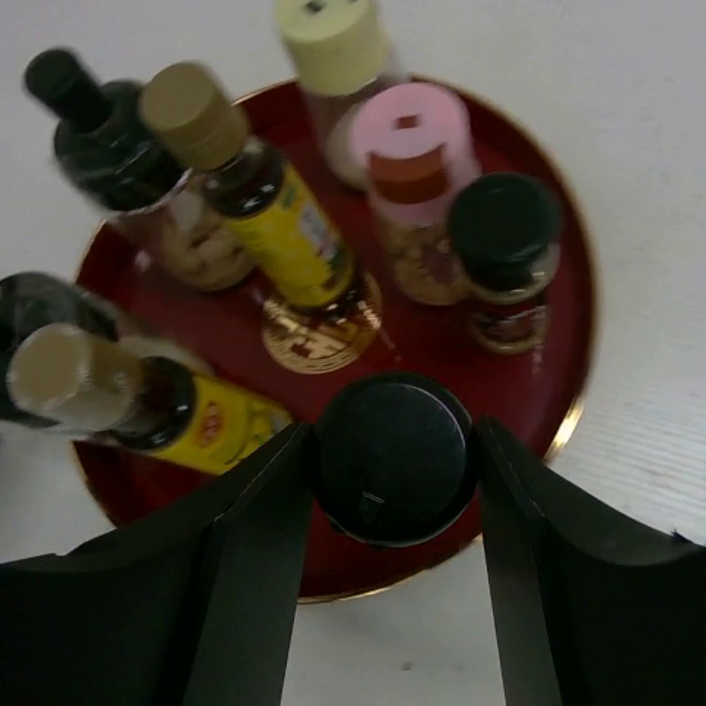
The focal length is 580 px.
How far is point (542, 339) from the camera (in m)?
0.297
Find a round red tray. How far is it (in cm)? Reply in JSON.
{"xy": [512, 147], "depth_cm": 32.7}
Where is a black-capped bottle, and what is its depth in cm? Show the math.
Pixel: (390, 468)
Opposite edges: (392, 374), (392, 547)
Span in the image = 547 - 374 = 173 px
Real span ≈ 4.1 cm
Depth = focal length · real span / span in the image = 580 · 4.1 / 173 = 13.7 cm
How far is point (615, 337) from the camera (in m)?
0.298
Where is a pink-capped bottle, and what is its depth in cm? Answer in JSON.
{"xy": [409, 140], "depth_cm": 22.4}
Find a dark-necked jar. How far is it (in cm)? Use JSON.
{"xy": [96, 125], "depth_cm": 24.2}
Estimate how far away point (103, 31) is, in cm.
44.9
